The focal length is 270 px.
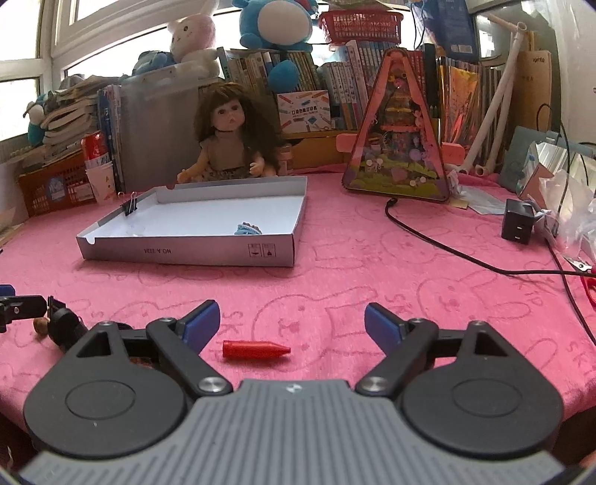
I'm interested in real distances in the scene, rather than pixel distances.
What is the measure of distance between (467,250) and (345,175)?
25.1 cm

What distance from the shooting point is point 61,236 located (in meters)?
0.40

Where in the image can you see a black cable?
(447,249)

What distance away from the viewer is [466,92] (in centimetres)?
51.1

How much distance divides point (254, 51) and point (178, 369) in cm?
71.8

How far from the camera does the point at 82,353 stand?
63 mm

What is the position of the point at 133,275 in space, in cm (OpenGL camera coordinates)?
(-17.9, -4.2, -27.1)

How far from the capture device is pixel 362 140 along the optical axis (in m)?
0.43

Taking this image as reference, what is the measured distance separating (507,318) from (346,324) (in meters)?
0.14

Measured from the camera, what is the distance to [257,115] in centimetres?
52.2

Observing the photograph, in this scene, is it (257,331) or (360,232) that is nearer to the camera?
(257,331)

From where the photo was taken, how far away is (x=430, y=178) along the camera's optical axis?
0.40 m

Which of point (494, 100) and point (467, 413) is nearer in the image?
point (467, 413)

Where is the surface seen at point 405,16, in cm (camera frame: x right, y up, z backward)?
(32.2, 64.1, -56.6)

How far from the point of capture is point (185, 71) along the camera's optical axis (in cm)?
55.0

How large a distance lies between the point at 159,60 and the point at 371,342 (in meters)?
0.76

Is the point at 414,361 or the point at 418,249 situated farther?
the point at 418,249

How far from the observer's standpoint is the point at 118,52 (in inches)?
25.71
